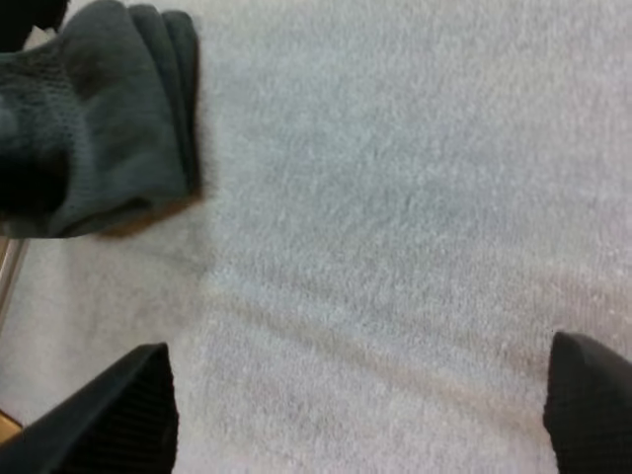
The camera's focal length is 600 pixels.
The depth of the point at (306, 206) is 39.7 cm.
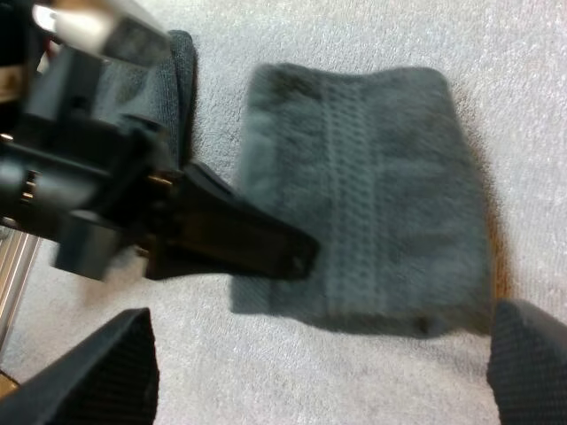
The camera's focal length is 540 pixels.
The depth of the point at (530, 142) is 31.6 cm.
